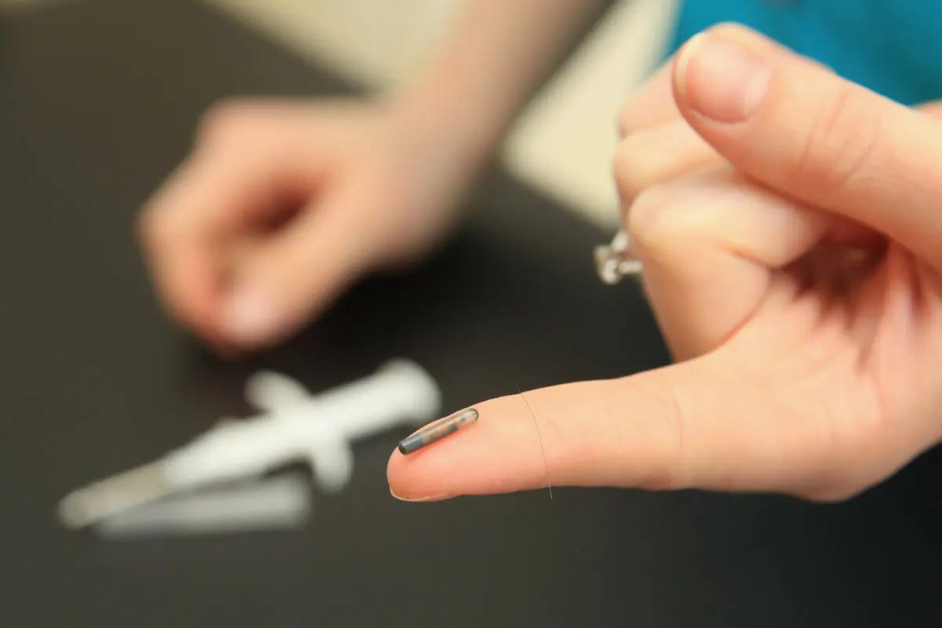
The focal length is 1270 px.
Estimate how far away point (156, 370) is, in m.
0.303
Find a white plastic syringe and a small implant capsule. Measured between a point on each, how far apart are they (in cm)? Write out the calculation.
White plastic syringe: at (270, 439), depth ≈ 29.0 cm
Small implant capsule: at (438, 430), depth ≈ 18.1 cm
Offset in the image plane ≈ 4.3 cm
Depth offset = 29.0 − 18.1 = 10.9 cm
Distance = √(offset in the image plane² + depth offset²) = √(4.3² + 10.9²) = 11.7 cm
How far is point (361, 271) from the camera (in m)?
0.332
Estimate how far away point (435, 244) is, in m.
0.345
